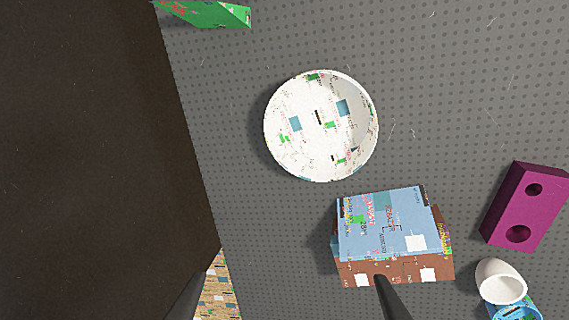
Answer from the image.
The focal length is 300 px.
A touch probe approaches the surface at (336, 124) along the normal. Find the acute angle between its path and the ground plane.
90 degrees
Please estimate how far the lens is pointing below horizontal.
63 degrees
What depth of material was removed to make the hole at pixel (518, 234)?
0.022 metres
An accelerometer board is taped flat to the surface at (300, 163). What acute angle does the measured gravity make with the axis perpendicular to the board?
81 degrees
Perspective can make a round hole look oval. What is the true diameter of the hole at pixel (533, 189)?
0.015 metres
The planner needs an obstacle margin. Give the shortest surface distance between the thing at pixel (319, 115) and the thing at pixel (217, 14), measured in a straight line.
0.069 metres
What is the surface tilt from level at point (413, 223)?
67 degrees
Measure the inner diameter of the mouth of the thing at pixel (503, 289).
0.040 metres
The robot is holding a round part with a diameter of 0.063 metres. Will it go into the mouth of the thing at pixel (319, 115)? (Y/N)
Y
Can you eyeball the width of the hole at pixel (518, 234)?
0.024 metres
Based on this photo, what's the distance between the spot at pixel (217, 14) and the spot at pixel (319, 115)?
0.142 metres
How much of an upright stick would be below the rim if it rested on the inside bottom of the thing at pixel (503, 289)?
0.030 metres
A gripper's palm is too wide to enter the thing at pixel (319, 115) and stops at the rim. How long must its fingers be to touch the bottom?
0.042 metres
